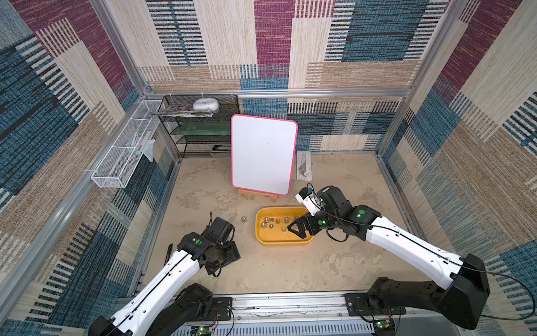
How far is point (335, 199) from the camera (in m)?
0.588
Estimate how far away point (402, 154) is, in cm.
106.9
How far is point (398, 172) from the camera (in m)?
1.112
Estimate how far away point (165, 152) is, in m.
1.154
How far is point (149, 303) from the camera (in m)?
0.431
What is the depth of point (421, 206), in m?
0.948
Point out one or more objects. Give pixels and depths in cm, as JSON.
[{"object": "white printed packet", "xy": [304, 157], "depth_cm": 120.4}]
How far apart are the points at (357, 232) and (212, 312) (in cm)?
57.0
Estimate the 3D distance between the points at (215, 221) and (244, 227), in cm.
33.7
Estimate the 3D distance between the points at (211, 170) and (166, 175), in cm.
24.6
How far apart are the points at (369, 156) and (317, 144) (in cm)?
31.2
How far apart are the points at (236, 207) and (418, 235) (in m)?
0.848
